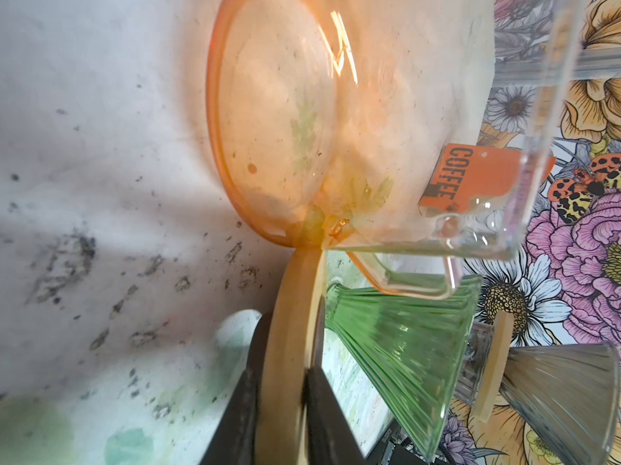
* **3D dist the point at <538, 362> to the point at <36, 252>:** 13.8 in
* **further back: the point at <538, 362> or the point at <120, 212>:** the point at <538, 362>
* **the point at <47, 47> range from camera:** 2.2 in
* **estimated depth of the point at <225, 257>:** 4.4 in
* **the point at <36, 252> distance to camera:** 2.5 in
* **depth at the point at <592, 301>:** 25.1 in
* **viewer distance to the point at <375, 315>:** 6.5 in
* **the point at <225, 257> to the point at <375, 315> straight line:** 3.7 in
